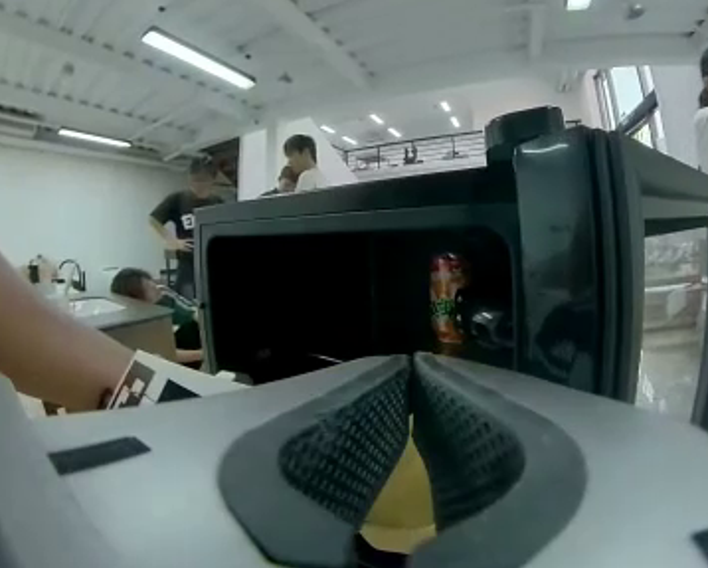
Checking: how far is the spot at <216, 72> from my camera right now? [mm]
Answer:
2492 mm.
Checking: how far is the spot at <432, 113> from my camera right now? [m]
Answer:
Maybe 3.752 m.
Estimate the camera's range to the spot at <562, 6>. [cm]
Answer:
Roughly 154.5 cm from the viewpoint.
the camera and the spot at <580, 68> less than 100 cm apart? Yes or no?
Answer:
No
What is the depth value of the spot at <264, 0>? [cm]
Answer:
It's roughly 176.9 cm from the lens.
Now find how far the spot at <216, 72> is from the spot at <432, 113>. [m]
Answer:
About 2.931 m, straight-line.
